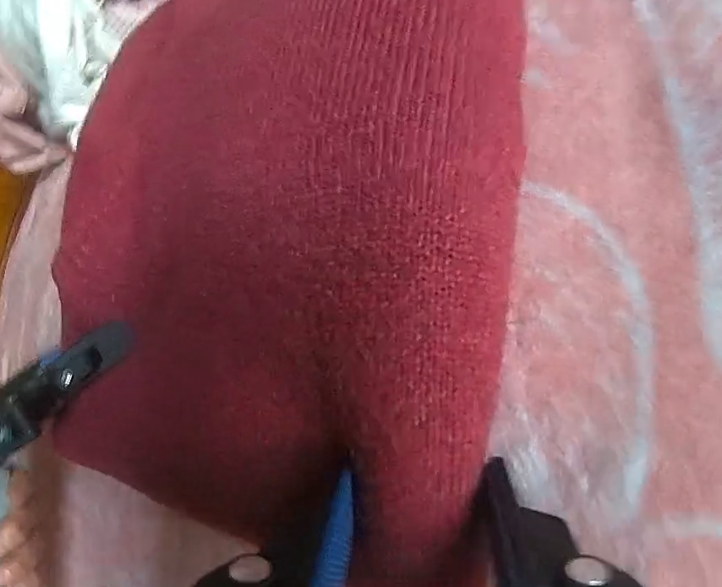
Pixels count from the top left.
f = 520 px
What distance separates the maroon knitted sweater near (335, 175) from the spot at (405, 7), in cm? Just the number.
4.7
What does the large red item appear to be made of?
It appears to be made of knitted yarn.
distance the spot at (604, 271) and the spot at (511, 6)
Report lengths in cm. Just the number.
7.7
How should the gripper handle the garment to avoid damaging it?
It should grasp a folded portion gently and lift slowly so that the fabric is not snagged or stretched.
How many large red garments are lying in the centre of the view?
There is one large red garment.
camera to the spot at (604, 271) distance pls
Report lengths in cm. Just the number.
12.0
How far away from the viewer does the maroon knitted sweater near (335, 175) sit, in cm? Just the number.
12.1
